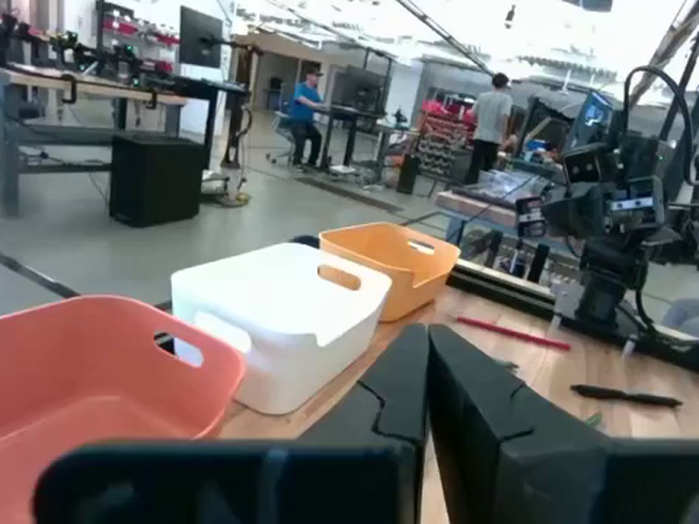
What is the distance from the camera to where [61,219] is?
10.471ft

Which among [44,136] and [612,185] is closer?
[612,185]

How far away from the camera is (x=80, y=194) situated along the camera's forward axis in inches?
146.46

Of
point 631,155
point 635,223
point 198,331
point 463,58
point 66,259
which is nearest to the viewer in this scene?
point 198,331

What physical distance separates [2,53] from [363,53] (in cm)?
353.8

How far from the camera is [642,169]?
0.58 metres

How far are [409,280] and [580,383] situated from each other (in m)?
0.24

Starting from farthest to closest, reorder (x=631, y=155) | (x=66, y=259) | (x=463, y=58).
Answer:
(x=463, y=58) → (x=66, y=259) → (x=631, y=155)

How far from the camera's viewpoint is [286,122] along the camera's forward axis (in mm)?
5614

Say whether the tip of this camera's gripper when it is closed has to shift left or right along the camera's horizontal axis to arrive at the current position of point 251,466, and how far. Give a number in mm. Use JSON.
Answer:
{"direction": "left", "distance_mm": 27}

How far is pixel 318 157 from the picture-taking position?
586.7cm

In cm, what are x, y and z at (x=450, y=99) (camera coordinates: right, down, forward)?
(114.7, -183.5, 525.6)

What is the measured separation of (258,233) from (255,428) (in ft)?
11.11

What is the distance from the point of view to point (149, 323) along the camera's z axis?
346 millimetres

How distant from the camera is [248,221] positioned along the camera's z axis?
3.90 metres

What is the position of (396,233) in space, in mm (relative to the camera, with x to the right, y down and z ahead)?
(77, -46, 757)

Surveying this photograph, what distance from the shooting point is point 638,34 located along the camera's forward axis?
4295 mm

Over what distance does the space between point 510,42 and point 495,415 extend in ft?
18.27

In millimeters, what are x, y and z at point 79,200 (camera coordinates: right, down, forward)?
(-1959, -451, 3602)

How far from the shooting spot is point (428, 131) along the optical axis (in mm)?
5421

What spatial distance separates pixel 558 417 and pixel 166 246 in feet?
10.66

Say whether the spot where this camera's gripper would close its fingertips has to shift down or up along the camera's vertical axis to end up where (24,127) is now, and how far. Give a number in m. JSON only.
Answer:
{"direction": "up", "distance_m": 0.838}

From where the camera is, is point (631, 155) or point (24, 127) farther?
point (24, 127)

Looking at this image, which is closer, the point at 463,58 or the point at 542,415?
the point at 542,415

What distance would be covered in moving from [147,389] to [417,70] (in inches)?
217.25

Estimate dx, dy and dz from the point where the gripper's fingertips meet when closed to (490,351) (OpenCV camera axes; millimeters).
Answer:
(155, 91, 463)

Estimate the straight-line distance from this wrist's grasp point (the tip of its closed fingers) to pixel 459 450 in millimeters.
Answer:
34
